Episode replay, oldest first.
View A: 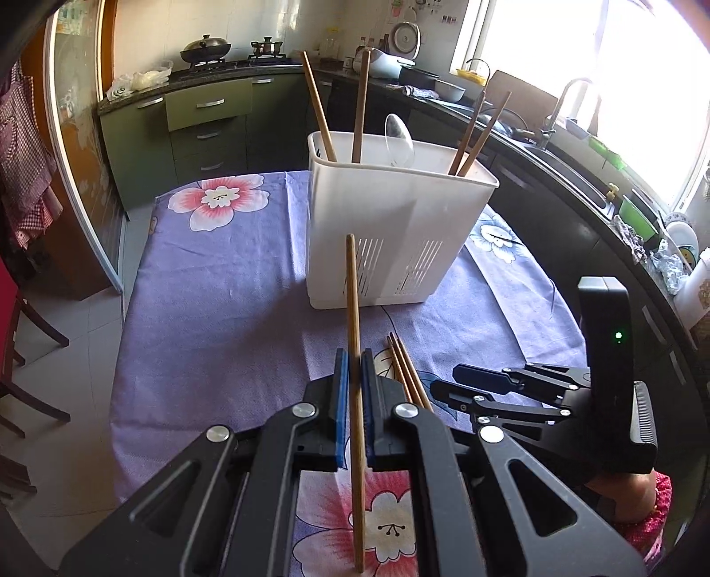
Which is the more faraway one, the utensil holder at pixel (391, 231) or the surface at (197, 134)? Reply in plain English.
The more distant is the surface at (197, 134).
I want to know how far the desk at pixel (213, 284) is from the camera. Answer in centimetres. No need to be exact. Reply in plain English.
It's about 27 cm away.
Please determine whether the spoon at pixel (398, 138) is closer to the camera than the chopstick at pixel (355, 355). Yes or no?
no
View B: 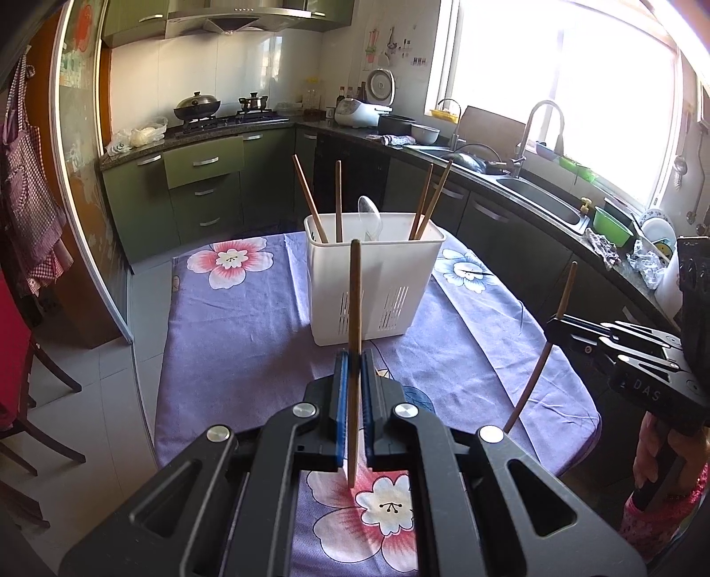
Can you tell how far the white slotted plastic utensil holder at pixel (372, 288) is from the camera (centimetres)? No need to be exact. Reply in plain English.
30 cm, roughly.
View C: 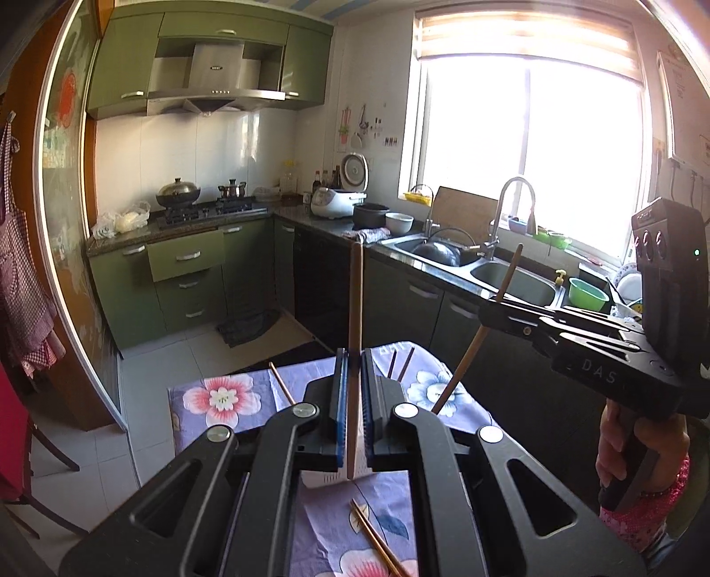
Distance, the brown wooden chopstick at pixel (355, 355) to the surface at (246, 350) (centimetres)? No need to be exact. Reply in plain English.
175 cm
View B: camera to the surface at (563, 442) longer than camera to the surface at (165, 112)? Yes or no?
no
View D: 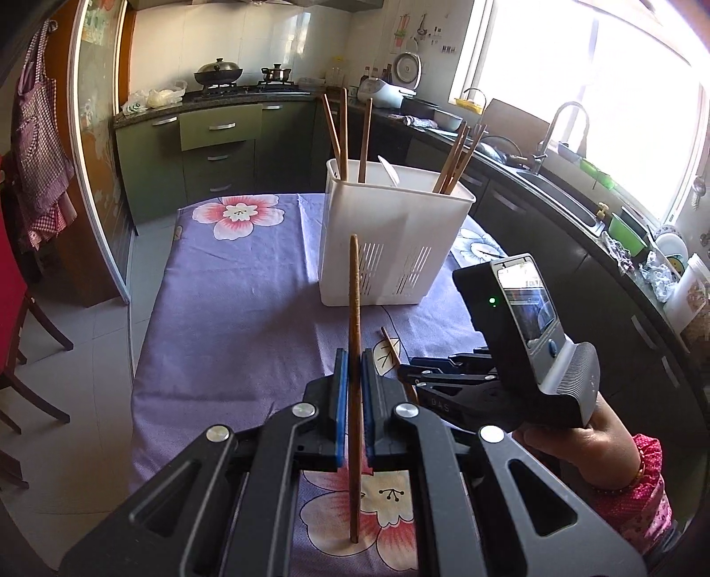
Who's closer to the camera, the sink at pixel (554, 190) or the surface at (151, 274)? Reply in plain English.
The sink at pixel (554, 190), by the look of it.
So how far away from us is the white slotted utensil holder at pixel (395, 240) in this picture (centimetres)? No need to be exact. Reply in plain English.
I'd estimate 26 cm.
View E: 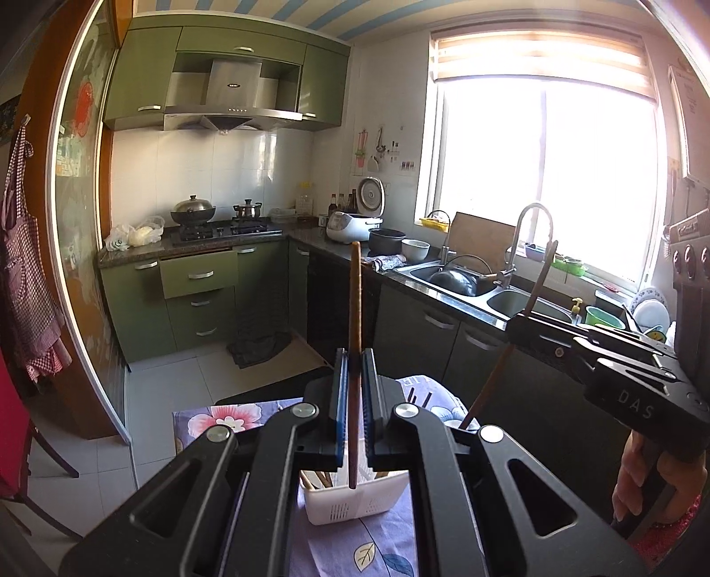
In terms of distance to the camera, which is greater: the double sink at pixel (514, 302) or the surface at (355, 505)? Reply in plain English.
The double sink at pixel (514, 302), it's more distant.
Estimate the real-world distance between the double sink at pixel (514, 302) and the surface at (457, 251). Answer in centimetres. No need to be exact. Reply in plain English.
It comes to 43 cm.
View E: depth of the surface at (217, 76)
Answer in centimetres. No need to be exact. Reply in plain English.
Looks like 124 cm.
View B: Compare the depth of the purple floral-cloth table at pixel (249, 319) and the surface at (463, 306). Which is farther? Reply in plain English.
It's the surface at (463, 306).
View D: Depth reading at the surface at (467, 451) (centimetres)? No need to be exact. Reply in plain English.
The camera is 7 cm from the surface at (467, 451).
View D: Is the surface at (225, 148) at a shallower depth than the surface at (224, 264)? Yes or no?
no
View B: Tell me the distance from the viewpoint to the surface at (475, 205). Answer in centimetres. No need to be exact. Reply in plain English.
84 cm from the camera.
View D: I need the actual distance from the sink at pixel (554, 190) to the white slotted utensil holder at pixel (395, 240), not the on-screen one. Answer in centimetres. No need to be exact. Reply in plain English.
Close to 112 cm.
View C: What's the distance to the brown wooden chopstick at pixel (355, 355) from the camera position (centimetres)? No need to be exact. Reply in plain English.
The camera is 12 cm from the brown wooden chopstick at pixel (355, 355).
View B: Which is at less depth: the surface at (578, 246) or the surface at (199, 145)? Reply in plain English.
The surface at (578, 246), it seems.
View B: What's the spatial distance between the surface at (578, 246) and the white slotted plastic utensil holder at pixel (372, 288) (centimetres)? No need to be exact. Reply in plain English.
About 70 cm.
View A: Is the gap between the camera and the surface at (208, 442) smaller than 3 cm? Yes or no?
no
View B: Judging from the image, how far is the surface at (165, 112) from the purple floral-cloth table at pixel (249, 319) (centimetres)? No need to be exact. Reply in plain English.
Looks like 202 cm.
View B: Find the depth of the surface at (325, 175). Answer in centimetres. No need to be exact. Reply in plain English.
149 cm.
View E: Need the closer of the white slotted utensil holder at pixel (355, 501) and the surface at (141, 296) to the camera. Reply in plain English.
The white slotted utensil holder at pixel (355, 501) is closer.
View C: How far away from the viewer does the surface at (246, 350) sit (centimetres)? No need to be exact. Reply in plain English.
Its depth is about 168 cm.
